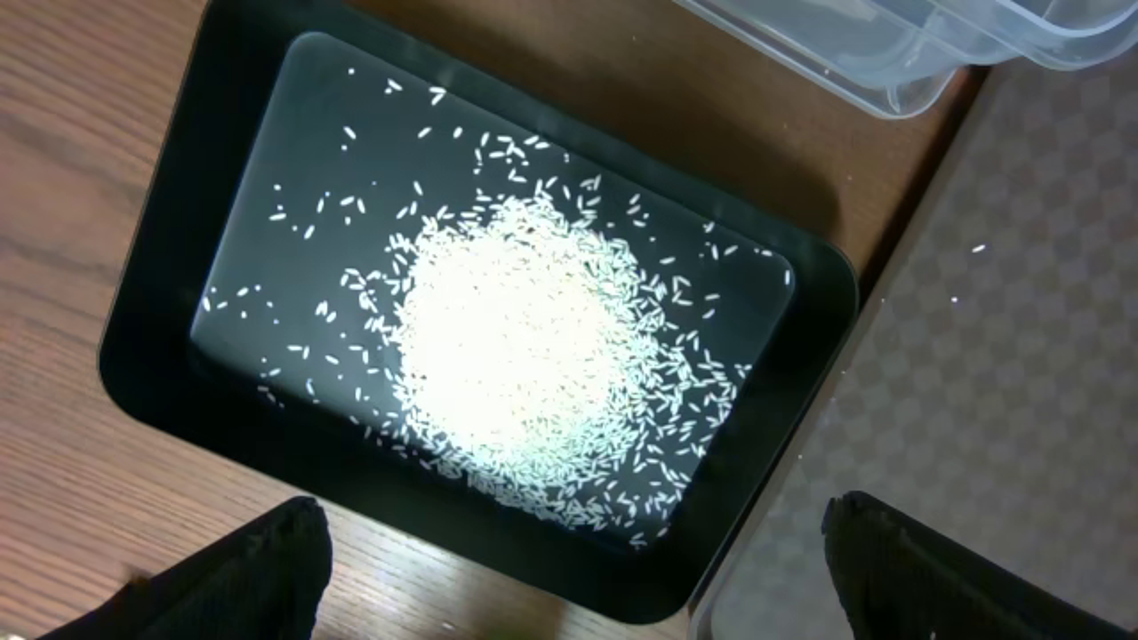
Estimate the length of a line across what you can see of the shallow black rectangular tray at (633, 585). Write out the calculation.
True span ≈ 27.6 cm
Edges: (155, 177), (784, 442)
Span in the image = √((784 − 155)² + (442 − 177)²) = 683 px
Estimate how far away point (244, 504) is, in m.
0.291
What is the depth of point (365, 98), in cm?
24.7
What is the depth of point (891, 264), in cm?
26.1
